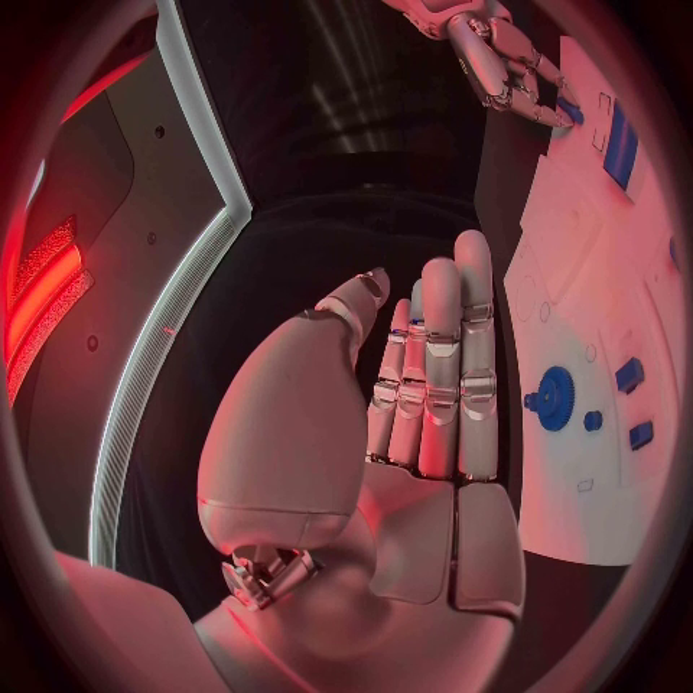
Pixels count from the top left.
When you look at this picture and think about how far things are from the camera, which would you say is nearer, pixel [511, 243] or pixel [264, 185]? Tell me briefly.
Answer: Closer: pixel [511, 243]
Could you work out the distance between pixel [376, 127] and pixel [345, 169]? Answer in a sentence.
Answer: The distance is about 0.268m.
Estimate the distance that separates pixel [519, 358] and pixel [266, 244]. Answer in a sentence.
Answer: The distance is about 1.214m.
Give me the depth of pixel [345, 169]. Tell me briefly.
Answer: Around 0.971m.
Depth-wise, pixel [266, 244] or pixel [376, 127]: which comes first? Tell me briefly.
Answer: Should be pixel [376, 127].
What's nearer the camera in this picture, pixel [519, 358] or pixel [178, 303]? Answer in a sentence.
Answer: Pretty sure it's pixel [519, 358].
